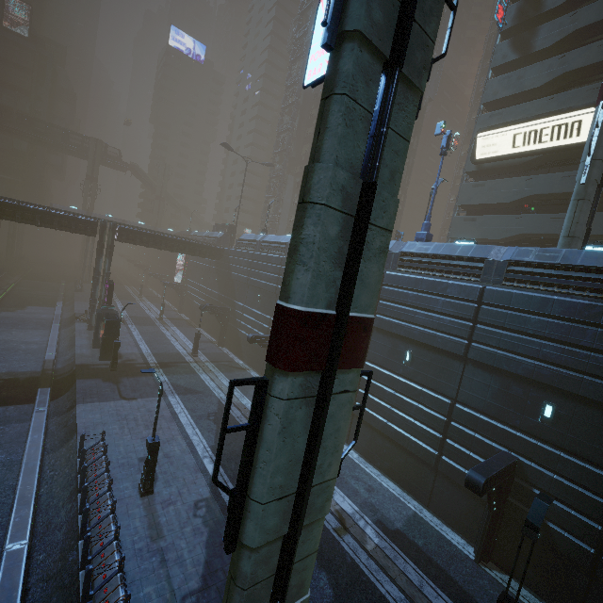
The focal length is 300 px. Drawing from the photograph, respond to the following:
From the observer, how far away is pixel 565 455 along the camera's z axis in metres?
11.8

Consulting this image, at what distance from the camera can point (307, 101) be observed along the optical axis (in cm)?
5209

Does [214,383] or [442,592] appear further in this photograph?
[214,383]

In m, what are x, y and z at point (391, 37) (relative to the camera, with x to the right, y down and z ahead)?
(1.52, -4.47, 5.10)

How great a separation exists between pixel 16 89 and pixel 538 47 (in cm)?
9602

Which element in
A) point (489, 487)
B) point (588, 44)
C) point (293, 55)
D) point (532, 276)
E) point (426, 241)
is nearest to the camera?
point (489, 487)

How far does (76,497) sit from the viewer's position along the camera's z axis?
12.6m

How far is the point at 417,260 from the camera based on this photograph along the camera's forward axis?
1825 centimetres

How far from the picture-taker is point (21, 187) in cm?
6931

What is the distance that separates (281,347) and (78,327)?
1464 inches

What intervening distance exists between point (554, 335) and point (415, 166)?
71.1 m

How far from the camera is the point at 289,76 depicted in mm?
54219

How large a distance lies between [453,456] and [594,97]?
26069 mm

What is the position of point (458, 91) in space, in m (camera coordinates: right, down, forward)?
(39.15, -52.32, 75.25)

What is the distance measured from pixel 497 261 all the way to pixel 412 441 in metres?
10.5

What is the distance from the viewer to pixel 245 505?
565 cm

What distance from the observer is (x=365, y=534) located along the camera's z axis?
13.4 m

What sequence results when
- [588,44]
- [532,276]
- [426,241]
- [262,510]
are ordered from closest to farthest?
1. [262,510]
2. [532,276]
3. [426,241]
4. [588,44]

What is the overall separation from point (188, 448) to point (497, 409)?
1590 cm

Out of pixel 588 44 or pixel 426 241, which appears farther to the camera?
pixel 588 44

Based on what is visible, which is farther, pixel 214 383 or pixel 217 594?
pixel 214 383

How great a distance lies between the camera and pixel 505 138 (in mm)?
24578

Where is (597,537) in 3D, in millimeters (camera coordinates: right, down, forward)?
(10650, 8483, 10836)
